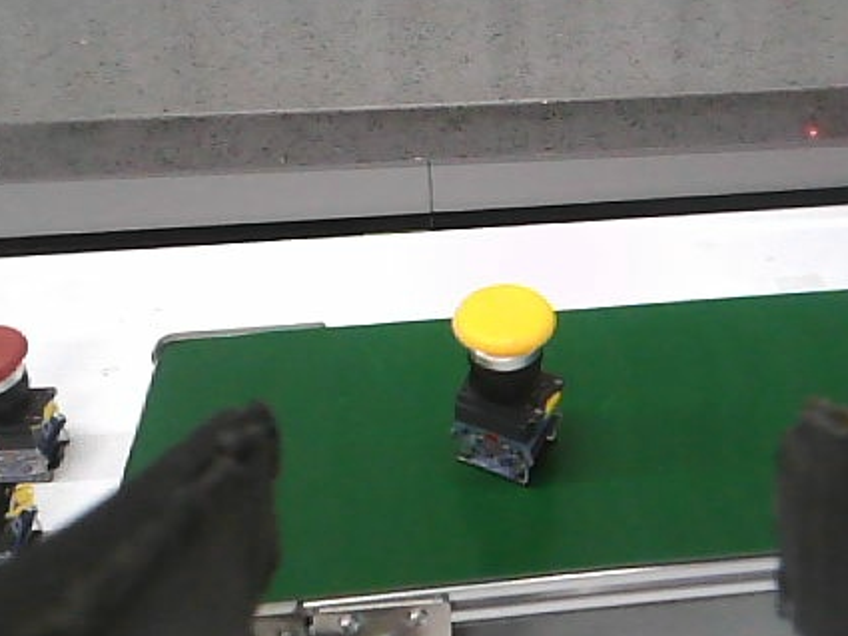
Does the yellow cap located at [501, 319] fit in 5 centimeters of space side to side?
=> Yep.
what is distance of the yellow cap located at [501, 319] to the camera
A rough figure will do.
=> 36 centimeters.
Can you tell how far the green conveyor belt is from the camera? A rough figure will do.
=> 43 centimeters.
